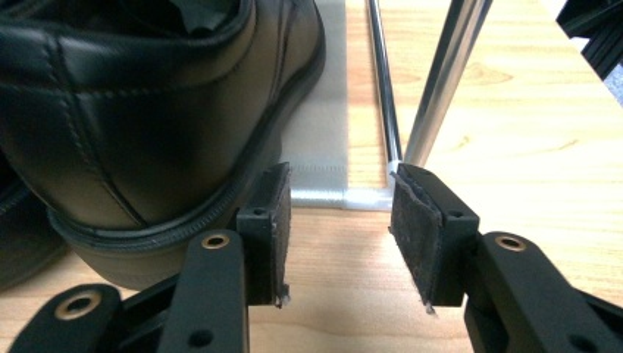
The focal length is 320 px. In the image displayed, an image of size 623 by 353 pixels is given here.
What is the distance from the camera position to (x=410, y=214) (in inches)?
3.57

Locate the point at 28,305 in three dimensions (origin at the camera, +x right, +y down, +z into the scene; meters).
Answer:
(-0.123, 0.056, 0.138)

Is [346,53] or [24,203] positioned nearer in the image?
[24,203]

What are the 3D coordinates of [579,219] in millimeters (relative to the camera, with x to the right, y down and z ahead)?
(135, 22, 159)

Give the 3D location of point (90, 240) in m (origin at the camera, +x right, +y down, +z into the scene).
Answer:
(-0.060, 0.018, 0.086)

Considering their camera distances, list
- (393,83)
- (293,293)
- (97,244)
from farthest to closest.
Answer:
(393,83) → (293,293) → (97,244)

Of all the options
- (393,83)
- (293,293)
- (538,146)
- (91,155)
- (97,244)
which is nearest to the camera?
(91,155)

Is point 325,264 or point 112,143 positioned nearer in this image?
point 112,143

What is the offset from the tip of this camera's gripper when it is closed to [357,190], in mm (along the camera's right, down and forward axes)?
(16, 1, 56)

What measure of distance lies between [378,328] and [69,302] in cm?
11.3

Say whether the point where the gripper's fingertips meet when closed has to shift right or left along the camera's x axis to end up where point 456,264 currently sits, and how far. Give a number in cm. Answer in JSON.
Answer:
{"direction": "right", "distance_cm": 2.5}

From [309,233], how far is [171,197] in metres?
0.087

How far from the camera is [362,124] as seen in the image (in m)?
0.197

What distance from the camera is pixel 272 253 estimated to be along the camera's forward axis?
7.1 centimetres

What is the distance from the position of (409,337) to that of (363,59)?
0.186m

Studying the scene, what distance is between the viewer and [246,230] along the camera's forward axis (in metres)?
0.070

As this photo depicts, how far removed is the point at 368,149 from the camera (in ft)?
0.607

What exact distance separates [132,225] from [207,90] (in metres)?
0.041

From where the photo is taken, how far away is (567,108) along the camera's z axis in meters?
0.207

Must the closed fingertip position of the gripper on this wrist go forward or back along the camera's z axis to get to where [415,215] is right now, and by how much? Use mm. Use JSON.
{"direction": "back", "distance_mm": 25}

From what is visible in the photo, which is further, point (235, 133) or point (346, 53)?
point (346, 53)

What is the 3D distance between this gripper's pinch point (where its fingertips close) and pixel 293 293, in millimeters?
56

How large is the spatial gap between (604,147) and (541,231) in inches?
3.17

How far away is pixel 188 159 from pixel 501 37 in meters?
0.272

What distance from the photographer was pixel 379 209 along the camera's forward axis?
0.161 meters

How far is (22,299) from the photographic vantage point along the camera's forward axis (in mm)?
140

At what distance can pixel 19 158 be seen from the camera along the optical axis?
0.215ft
